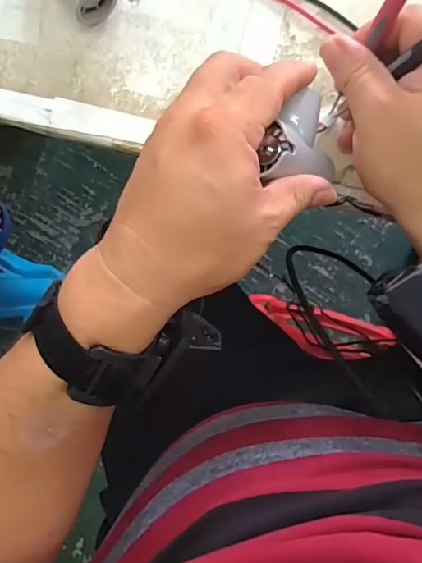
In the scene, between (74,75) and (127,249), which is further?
(74,75)

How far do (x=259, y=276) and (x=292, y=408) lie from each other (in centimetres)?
74.4

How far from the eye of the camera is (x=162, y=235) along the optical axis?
222mm

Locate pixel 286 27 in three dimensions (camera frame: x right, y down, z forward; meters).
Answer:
(0.053, -0.178, 0.331)

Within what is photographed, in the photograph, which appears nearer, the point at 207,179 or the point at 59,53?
the point at 207,179

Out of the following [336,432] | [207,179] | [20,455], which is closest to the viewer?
[207,179]

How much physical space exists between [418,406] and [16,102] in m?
0.374

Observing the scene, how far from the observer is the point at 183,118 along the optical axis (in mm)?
226

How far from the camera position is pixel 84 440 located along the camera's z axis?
271mm

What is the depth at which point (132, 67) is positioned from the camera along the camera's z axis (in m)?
0.346

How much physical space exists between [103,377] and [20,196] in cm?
100.9

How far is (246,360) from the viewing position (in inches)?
21.09

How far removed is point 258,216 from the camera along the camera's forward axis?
23.5cm

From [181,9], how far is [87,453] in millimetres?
308

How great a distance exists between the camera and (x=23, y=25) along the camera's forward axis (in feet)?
1.156

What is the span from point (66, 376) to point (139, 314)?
0.050 meters

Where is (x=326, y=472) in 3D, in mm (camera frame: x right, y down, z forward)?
(65, 108, 272)

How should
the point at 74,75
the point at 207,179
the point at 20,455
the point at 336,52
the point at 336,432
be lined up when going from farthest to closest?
the point at 74,75 → the point at 336,432 → the point at 336,52 → the point at 20,455 → the point at 207,179

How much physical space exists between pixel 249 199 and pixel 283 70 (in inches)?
2.89

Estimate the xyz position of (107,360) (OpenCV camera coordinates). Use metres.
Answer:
(-0.052, 0.040, 0.240)

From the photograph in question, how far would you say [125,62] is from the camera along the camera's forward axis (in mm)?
347

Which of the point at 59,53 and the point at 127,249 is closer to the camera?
the point at 127,249

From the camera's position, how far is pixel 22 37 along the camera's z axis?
0.352 metres
